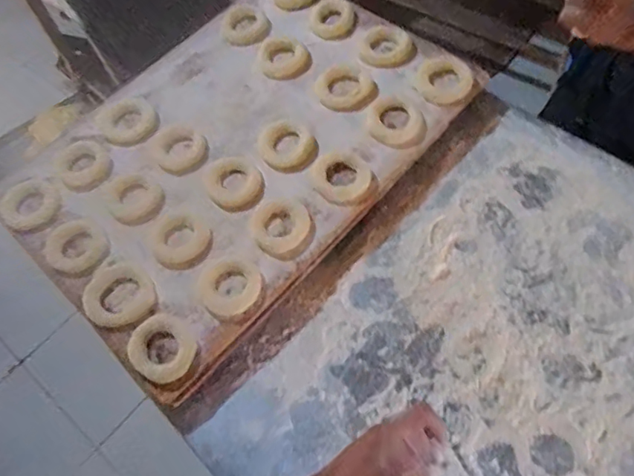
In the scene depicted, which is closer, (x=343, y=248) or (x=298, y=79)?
(x=343, y=248)

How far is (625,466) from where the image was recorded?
1.719 feet

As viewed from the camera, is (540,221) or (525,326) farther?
(540,221)

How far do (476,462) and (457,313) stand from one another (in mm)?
160

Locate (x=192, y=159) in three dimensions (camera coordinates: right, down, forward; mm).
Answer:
(-169, -107, 719)

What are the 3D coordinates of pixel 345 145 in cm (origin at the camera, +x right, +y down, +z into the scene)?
(3.7, -12.2, 69.9)

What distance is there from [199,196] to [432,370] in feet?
1.18

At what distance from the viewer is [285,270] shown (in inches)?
24.81

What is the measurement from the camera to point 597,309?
607 millimetres

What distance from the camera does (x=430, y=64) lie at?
2.466 feet

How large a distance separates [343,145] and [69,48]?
5.966 feet

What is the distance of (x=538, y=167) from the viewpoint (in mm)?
704

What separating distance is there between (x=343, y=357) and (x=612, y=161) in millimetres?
437

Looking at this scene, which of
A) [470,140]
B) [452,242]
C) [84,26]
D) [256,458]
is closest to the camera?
[256,458]

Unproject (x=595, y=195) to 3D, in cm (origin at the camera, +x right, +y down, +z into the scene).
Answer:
(35.5, -5.4, 67.3)

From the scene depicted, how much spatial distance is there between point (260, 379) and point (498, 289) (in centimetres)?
30.0

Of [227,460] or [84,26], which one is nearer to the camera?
[227,460]

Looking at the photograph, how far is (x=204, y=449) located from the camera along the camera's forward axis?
1.926ft

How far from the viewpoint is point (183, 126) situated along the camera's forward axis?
0.74m

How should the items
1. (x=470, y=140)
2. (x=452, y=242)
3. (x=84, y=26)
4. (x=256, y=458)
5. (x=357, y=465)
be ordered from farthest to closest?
(x=84, y=26) > (x=470, y=140) > (x=452, y=242) > (x=256, y=458) > (x=357, y=465)

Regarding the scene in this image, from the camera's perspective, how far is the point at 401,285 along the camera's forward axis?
25.29 inches

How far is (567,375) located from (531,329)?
0.196 feet

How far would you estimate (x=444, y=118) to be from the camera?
72.3cm
